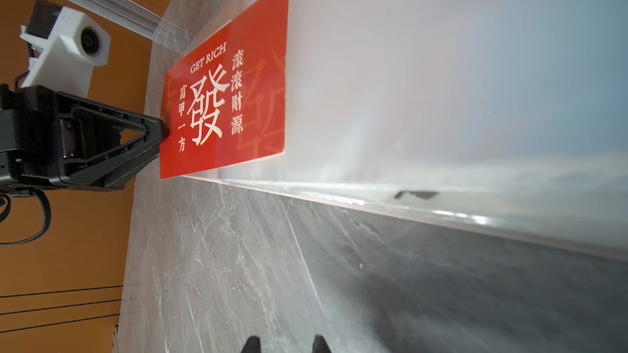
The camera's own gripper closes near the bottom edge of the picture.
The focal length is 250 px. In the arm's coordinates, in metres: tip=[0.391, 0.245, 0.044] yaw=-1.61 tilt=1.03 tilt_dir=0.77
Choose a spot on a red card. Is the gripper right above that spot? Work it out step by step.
Red card: at (222, 112)
Spot straight below the gripper: (338, 333)
Gap right in the image ~ -0.068 m
Gap up in the image ~ 0.122 m
Image right, in the arm's axes = (cos(yaw), sin(yaw)) = (cos(-1.61), sin(-1.61)) = (-0.039, -0.999)
Image up, in the arm's axes = (-sin(yaw), cos(yaw)) = (0.999, -0.039)
Move = gap right * image right + gap up * image up = -0.068 * (-0.039, -0.999) + 0.122 * (0.999, -0.039) = (0.125, 0.063) m
New position = tip + move = (0.391, 0.245) + (0.125, 0.063) = (0.516, 0.308) m
Distance to move = sqrt(0.125**2 + 0.063**2) = 0.140 m
Lined up (within 0.02 m)? 0.140 >= 0.02, so no
